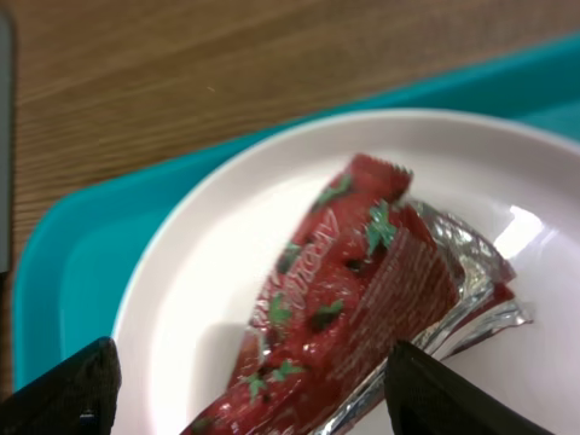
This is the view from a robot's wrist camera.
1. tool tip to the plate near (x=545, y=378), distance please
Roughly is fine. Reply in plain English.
Straight-line range from the fingertips to the plate near (x=545, y=378): 3 inches.
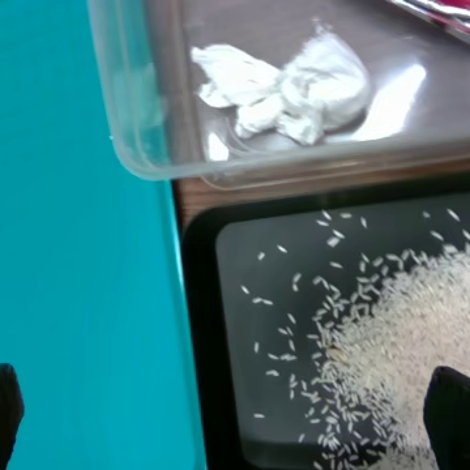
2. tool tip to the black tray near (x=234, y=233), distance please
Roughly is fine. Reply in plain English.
Straight-line range from the fingertips to the black tray near (x=234, y=233): 7 inches.
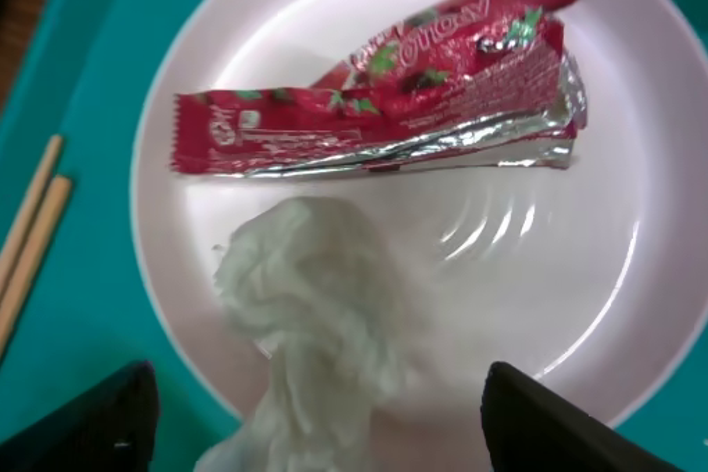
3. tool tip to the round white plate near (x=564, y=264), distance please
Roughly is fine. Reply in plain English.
Straight-line range from the fingertips to the round white plate near (x=564, y=264): 4 inches.
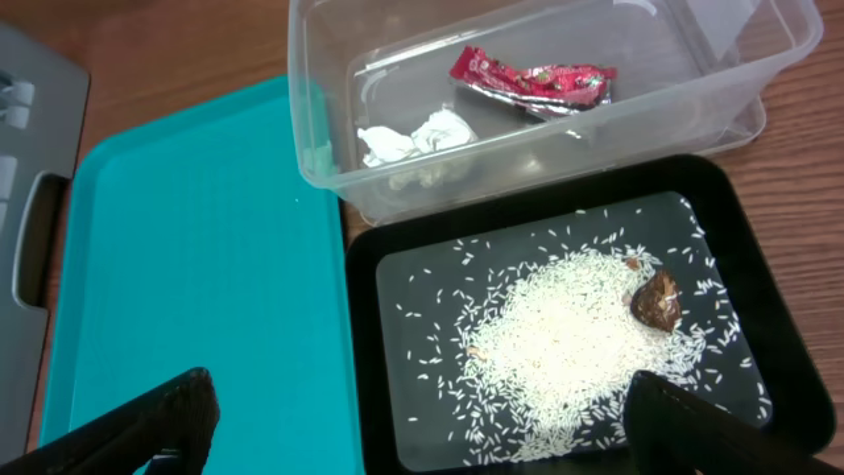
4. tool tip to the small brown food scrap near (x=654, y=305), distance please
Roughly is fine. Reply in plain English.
Straight-line range from the fingertips to the small brown food scrap near (x=654, y=305): 9 inches.
